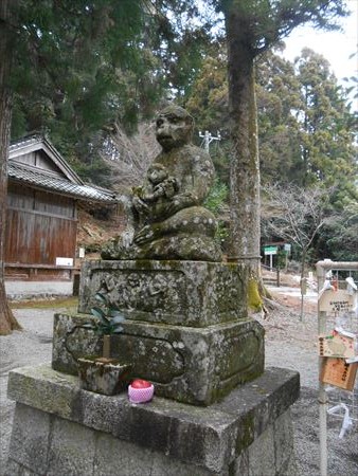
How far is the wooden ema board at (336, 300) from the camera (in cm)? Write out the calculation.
Opposite edges: (318, 300), (354, 301)
Actual size ≈ 21.0 cm
Apparent size = √((354 - 318)² + (301 - 300)²) = 36 px
Focal length ≈ 380 px
Depth = focal length × actual size / apparent size = 380 × 21.0 / 36 = 221.7 cm
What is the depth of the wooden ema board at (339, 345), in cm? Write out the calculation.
Opposite edges: (318, 344), (355, 344)
Actual size ≈ 21.0 cm
Apparent size = 355 - 318 = 37 px
Depth = focal length × actual size / apparent size = 380 × 21.0 / 37 = 215.7 cm
